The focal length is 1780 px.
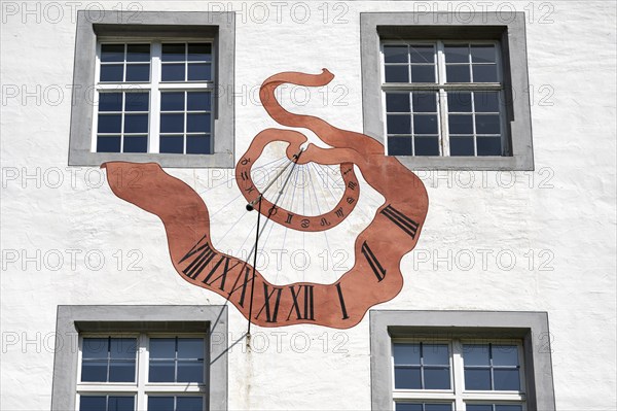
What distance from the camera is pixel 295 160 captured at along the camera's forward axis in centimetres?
1560

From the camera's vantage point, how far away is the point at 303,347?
48.2 feet

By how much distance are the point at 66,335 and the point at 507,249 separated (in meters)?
3.80

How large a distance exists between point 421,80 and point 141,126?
8.43 ft

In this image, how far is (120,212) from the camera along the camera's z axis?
1530cm

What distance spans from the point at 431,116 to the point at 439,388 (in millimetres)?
2663

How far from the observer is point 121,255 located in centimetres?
1508

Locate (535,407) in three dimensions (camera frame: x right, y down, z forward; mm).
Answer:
(1856, 1650, 14586)

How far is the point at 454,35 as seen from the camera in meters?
16.4

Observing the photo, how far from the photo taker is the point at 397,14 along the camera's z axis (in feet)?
53.4

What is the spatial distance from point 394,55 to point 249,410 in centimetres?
380

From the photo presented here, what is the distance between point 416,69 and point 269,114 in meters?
1.49

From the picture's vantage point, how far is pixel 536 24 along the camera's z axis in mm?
16281

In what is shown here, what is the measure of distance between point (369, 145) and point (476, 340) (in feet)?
6.58

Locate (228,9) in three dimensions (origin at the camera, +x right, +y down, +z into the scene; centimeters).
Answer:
(-73, -179, 1628)

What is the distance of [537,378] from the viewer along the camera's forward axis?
48.1 ft

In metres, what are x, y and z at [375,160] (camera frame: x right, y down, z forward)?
(0.59, -0.40, 15.64)

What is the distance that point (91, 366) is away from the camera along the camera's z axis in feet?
48.7
